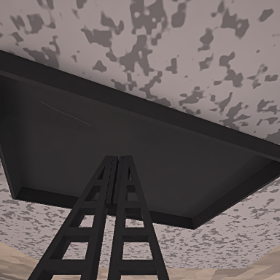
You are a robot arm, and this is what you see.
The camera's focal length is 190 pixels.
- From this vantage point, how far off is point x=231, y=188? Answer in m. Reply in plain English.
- It's roughly 0.151 metres from the lens.
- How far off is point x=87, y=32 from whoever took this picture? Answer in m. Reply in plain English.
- Roughly 0.077 metres.
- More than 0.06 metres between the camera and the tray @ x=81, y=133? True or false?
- true
